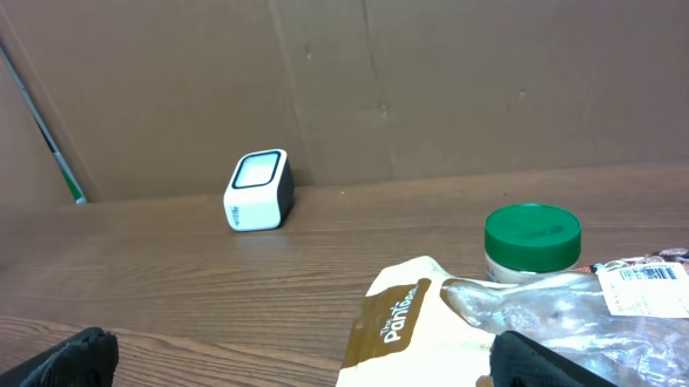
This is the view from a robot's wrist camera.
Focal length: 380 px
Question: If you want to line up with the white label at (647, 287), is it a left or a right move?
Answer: right

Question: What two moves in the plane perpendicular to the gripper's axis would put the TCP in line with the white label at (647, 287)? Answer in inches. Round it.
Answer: right: 7 and down: 2

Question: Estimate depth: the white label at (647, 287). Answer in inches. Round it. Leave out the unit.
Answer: 8

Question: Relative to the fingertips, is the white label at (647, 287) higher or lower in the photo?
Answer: higher

